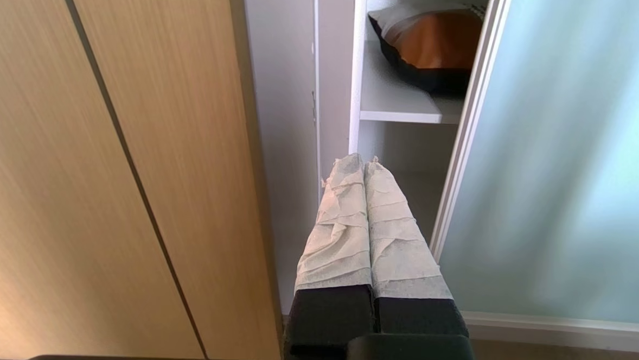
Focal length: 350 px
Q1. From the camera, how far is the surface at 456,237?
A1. Looks like 66.9 centimetres.

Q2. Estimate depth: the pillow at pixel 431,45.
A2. Somewhere near 63.9 centimetres.

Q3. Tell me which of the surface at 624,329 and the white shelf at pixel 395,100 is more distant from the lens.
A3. It's the surface at 624,329.

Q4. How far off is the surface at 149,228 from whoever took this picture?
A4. It's roughly 53.5 centimetres from the lens.

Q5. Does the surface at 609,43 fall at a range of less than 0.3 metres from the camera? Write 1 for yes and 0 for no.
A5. 0

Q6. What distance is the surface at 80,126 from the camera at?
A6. The depth is 43.4 centimetres.

